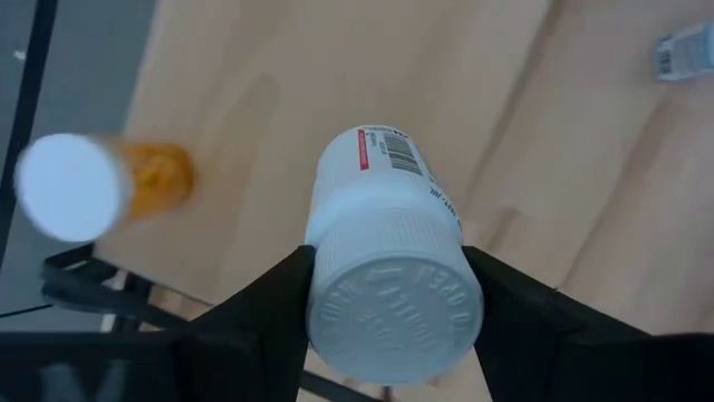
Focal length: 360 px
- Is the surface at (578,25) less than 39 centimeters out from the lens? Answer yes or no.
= Yes
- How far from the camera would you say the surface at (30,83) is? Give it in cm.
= 109.5
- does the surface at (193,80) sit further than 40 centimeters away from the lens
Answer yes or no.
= No
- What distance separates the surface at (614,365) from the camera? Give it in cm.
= 5.1
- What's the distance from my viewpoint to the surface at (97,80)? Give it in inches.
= 42.5
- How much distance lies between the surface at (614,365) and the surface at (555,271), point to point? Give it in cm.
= 33.2
